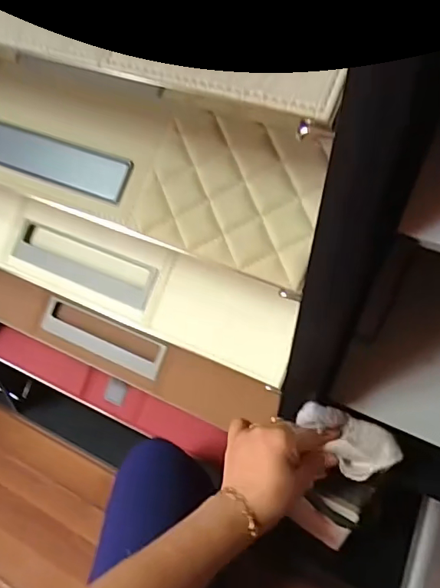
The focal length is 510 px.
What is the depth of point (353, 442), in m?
0.476
